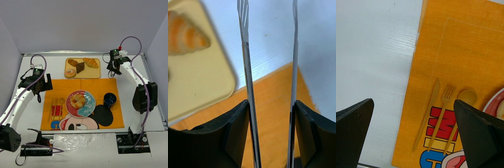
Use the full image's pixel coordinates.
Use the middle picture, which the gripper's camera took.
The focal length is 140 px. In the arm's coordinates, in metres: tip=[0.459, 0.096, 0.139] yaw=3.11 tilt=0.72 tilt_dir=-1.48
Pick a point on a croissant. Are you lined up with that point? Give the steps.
Croissant: pixel (181, 33)
Spot straight below the gripper: (279, 84)
Error right in the picture: about -0.177 m
Error up in the picture: about 0.098 m
Picture right, in the arm's axes = (cos(yaw), sin(yaw)) = (cos(3.11), sin(3.11)) = (-1.000, 0.032)
Picture up, in the arm's axes = (-sin(yaw), cos(yaw)) = (-0.032, -1.000)
Move = error right * picture right + error up * picture up = -0.177 * (-1.000, 0.032) + 0.098 * (-0.032, -1.000) = (0.174, -0.104) m
Goal = tip + move = (0.459, 0.096) + (0.174, -0.104) = (0.633, -0.008) m
Length of the move = sqrt(0.174^2 + (-0.104)^2) = 0.203 m
Lined up (within 0.02 m)? 0.203 >= 0.02, so no
